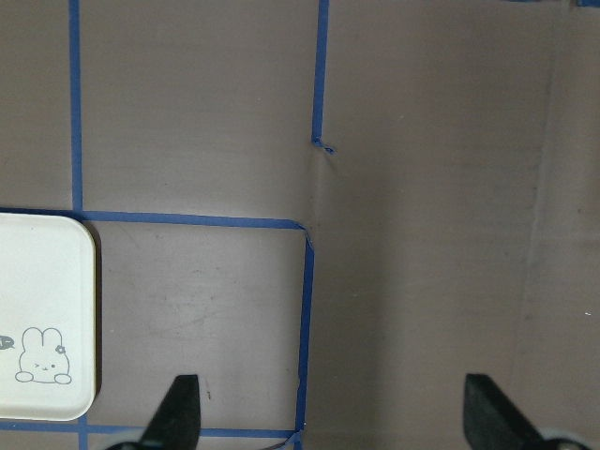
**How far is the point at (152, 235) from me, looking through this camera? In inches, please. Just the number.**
17.8

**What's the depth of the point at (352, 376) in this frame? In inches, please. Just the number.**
19.1

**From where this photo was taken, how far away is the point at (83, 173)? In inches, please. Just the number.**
17.4

